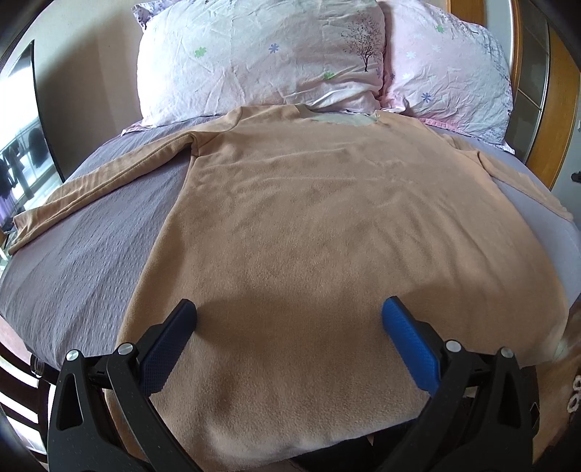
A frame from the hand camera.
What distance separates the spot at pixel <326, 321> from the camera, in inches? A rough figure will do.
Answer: roughly 4 in
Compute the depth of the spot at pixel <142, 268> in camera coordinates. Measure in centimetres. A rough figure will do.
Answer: roughly 13 cm
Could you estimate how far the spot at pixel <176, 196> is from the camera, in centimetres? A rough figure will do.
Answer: roughly 19 cm
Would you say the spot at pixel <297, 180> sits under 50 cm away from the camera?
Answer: yes
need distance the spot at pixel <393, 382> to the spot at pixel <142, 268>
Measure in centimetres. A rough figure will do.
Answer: roughly 17 cm
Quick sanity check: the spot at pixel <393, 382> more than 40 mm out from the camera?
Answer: yes
